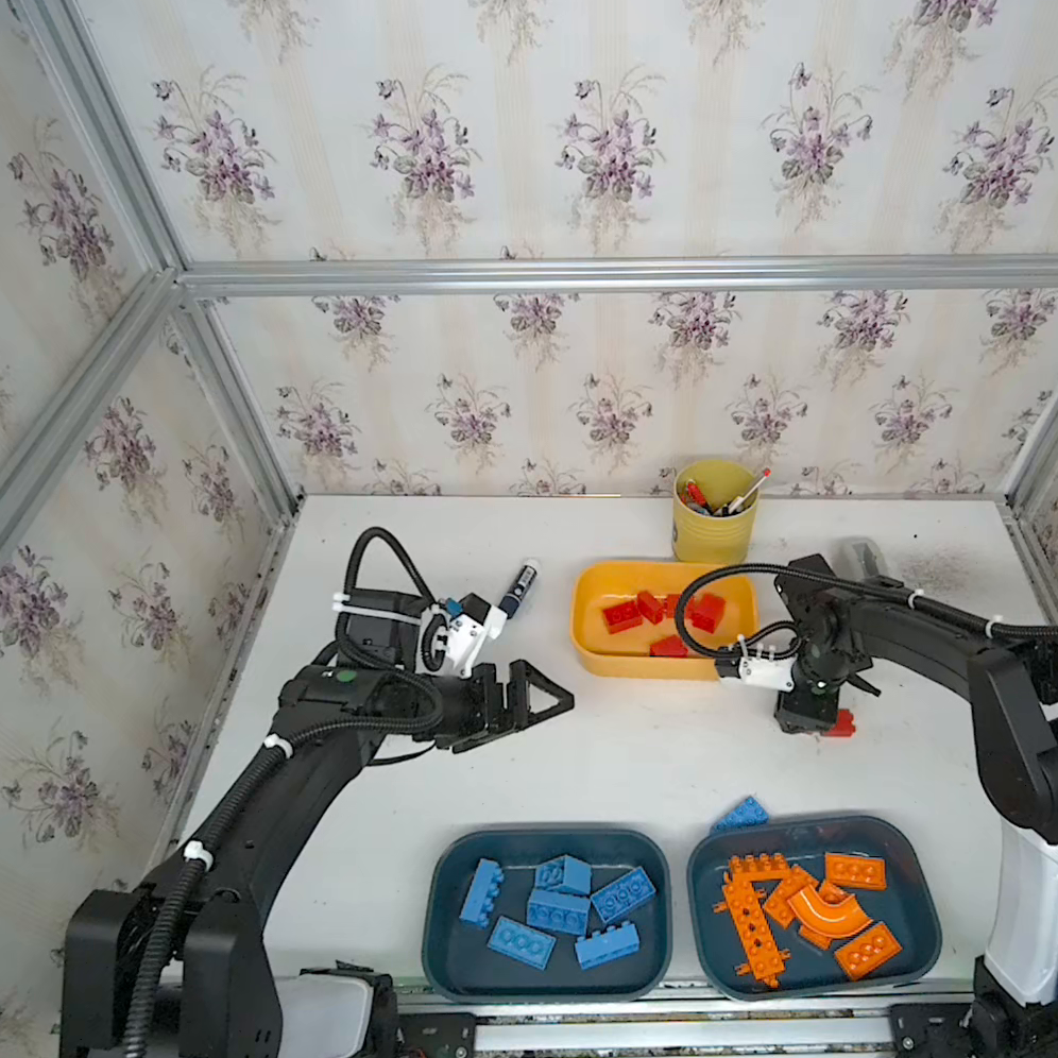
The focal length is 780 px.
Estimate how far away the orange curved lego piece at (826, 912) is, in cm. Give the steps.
Endpoints: (789, 900), (862, 925)
True size ≈ 7.9 cm
Apparent size = sqrt((862 - 789)^2 + (925 - 900)^2) = 77 px
Distance from the camera = focal length * true size / apparent size = 780 * 7.9 / 77 = 80.0 cm
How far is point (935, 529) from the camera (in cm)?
122.9
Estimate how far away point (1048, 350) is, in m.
1.092
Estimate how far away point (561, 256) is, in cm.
98.6
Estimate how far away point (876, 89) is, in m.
0.860
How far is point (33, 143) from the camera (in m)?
0.758
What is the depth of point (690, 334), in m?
1.082
